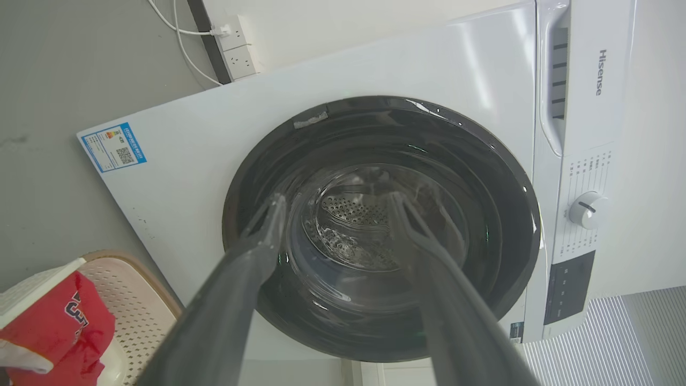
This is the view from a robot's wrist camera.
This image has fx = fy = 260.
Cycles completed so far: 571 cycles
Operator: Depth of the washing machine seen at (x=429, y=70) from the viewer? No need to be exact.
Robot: Approx. 0.35 m
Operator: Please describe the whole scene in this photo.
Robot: A white front-loading washing machine with a dark round door appears sideways in the view, with two gripper fingers in front of it. A light-coloured basket with something red in or on it sits in one corner. White cords and a white power outlet are near the wall.
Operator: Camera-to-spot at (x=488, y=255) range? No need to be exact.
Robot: Approx. 0.43 m
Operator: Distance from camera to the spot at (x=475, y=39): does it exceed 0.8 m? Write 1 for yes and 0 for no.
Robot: 0
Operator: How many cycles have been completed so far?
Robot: So far, 571 cycles have been completed.
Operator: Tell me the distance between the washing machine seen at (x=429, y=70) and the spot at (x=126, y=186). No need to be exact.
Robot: Approx. 0.58 m
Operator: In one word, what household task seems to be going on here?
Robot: Laundry
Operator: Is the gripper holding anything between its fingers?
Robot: No, the gripper's fingers are open with nothing held between them.
